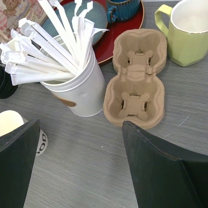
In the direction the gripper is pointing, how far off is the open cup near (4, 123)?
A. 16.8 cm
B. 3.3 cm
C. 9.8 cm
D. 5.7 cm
C
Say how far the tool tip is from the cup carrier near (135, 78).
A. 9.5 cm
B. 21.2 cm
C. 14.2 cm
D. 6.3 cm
B
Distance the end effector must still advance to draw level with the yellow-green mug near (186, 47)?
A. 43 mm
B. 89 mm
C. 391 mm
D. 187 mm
D
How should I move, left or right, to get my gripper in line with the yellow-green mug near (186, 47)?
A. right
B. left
A
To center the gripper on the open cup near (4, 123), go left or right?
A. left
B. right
A
